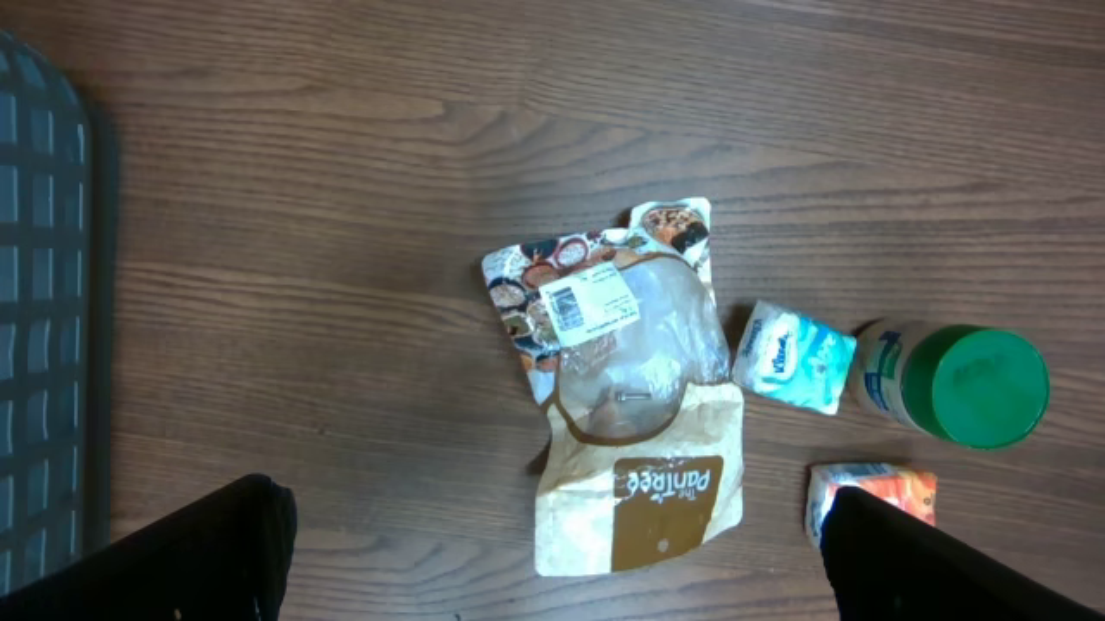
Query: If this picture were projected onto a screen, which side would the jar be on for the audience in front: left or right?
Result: right
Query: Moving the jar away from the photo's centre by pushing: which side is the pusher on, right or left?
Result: left
